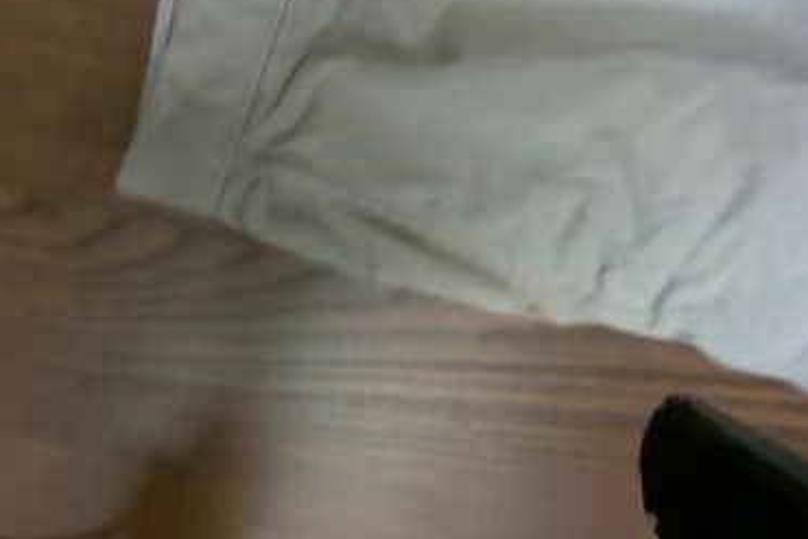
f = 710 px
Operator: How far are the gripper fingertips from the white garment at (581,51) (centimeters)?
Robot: about 21.8 cm
